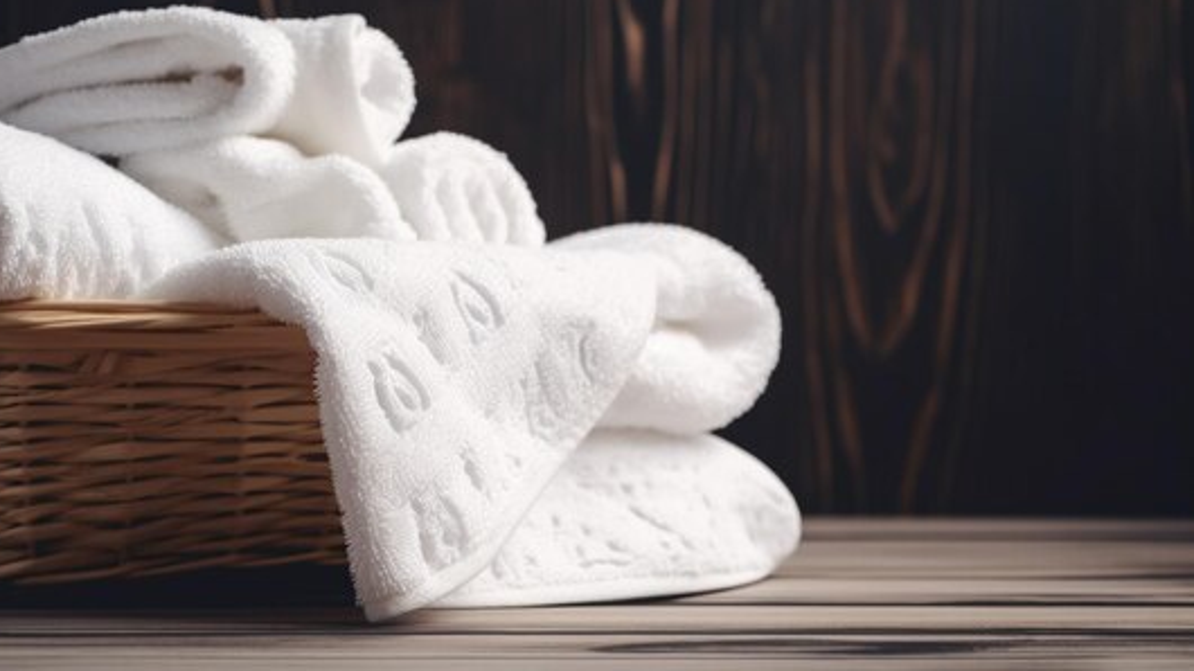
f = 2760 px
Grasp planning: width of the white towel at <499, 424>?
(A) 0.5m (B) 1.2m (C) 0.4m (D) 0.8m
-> C
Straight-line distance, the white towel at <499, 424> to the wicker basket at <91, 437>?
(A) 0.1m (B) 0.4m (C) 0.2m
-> C
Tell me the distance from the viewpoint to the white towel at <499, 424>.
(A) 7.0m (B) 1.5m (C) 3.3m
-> B
